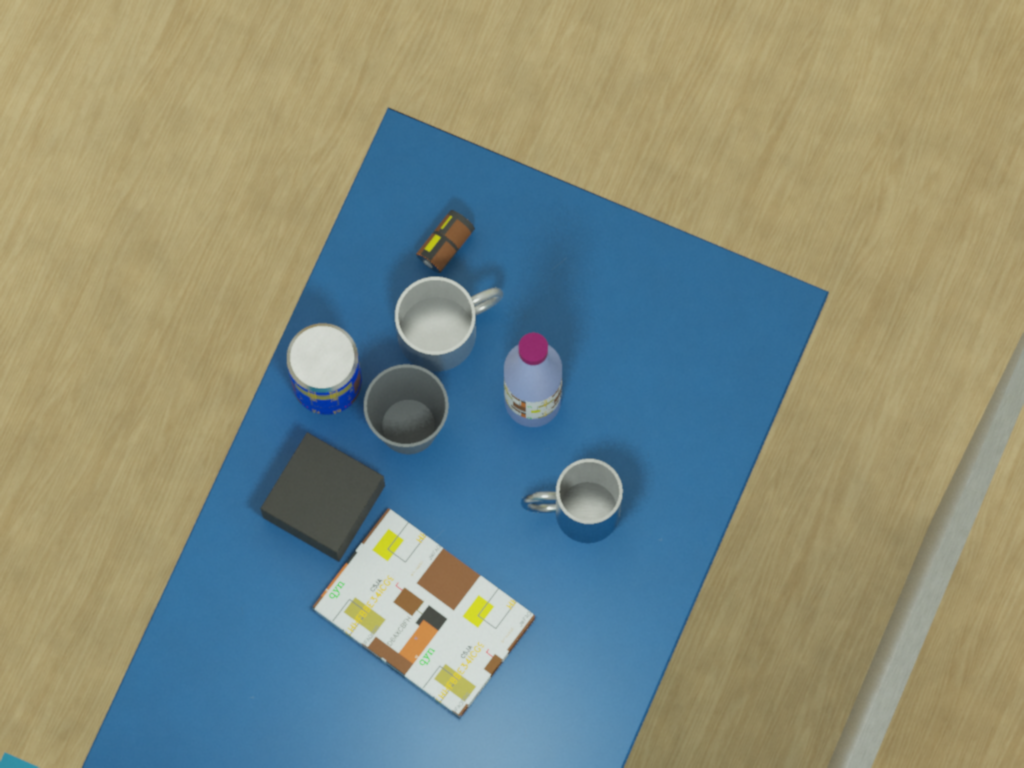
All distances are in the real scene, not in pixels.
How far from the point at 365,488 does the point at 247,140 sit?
1137 mm

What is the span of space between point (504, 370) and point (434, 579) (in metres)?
0.241

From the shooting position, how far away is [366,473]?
424.1 cm

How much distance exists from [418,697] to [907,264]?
1.261 m

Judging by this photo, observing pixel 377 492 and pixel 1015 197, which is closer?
pixel 377 492

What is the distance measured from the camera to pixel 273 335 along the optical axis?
5.214m

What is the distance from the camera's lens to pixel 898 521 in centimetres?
515.5

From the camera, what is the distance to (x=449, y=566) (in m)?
4.251

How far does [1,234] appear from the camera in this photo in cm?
524.6

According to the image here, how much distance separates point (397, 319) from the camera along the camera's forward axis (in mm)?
4254

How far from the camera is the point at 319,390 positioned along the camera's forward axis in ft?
13.792

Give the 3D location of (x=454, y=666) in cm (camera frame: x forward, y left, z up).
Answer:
(422.6, 6.0, -29.4)

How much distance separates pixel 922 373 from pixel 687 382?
0.947 m

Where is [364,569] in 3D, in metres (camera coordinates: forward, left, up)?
(4.250, 0.154, -0.194)

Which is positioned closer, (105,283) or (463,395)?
(463,395)

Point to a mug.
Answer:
[582, 501]

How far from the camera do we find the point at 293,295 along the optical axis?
17.147 ft

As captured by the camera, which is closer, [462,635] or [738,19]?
[462,635]

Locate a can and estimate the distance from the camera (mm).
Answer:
(324,369), 4207 mm
